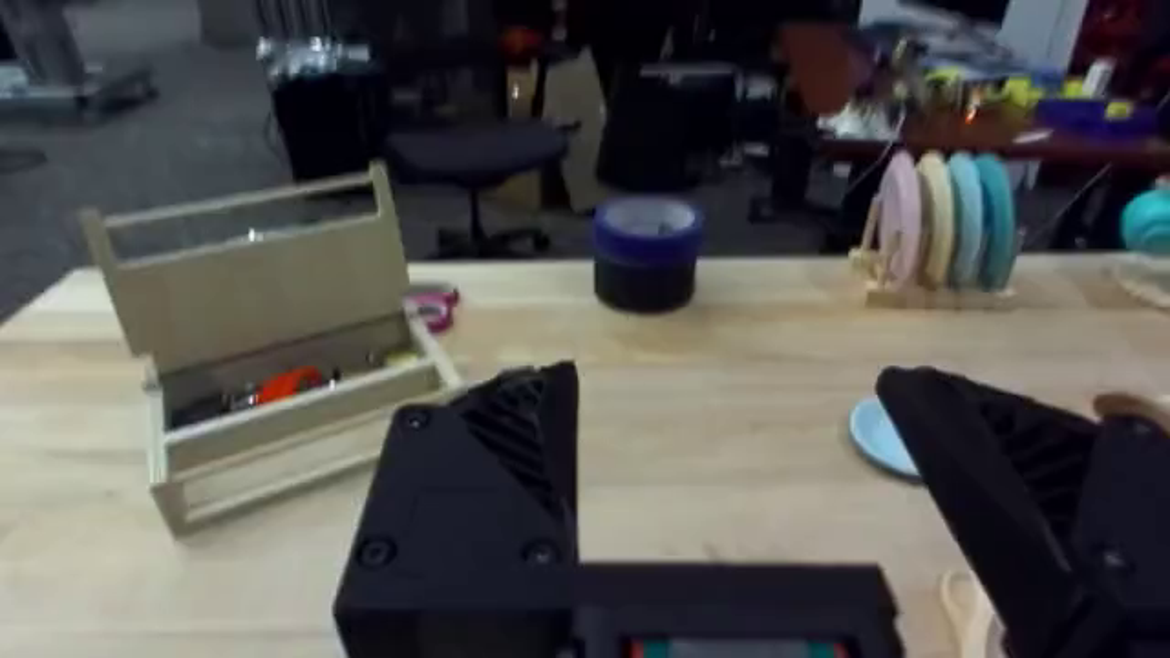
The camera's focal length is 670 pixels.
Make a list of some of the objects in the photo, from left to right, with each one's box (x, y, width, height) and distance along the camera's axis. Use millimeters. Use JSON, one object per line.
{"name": "wooden toolbox", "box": [82, 163, 379, 371], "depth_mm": 451}
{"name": "orange tool", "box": [254, 367, 71, 39], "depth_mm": 445}
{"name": "black office chair", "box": [356, 0, 213, 258], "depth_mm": 2856}
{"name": "pink scissors", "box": [408, 281, 53, 53], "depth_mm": 586}
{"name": "black tape roll", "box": [594, 197, 108, 116], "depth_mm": 557}
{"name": "blue tape roll", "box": [594, 197, 110, 68], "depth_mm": 563}
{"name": "light blue plate", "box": [850, 397, 70, 84], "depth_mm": 449}
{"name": "pink plate", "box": [879, 150, 42, 137], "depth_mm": 561}
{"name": "yellow plate", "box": [918, 152, 38, 135], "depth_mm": 554}
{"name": "light blue plate", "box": [949, 152, 36, 135], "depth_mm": 565}
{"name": "light blue plate", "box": [974, 155, 42, 136], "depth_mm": 547}

